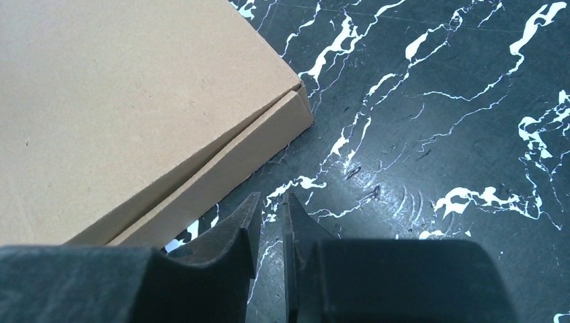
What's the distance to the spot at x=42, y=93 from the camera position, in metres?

0.200 m

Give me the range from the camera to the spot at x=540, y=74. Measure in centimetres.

20.7 cm

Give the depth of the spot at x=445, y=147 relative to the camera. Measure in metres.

0.213 m

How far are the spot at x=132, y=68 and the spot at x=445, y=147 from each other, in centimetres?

23.1 cm

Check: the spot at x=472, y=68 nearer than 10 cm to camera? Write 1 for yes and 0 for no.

0

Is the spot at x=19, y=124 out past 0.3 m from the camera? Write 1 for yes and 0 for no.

0

